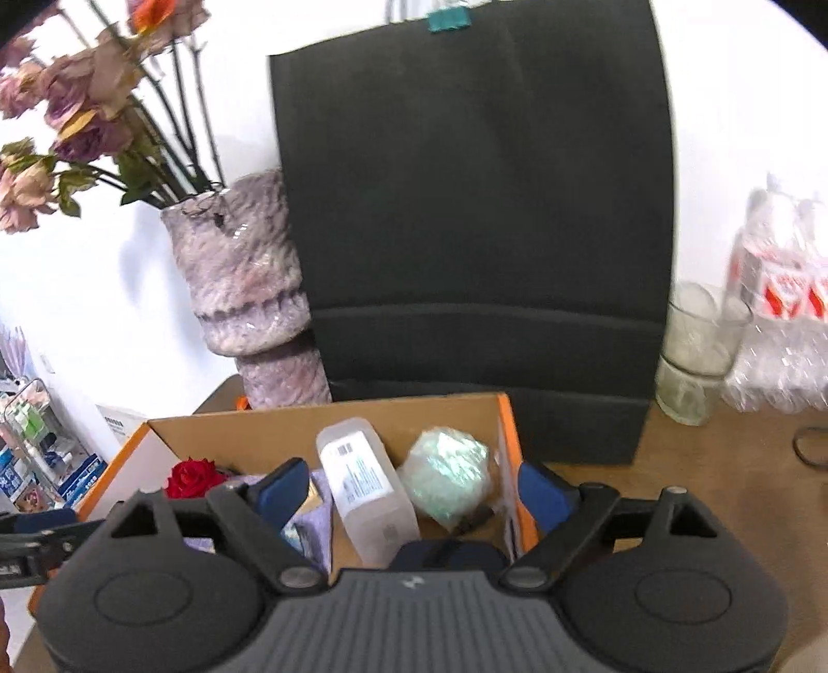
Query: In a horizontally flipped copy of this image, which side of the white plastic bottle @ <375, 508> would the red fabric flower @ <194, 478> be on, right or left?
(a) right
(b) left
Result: (a)
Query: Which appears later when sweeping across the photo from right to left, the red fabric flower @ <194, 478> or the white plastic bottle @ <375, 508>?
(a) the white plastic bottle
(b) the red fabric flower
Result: (b)
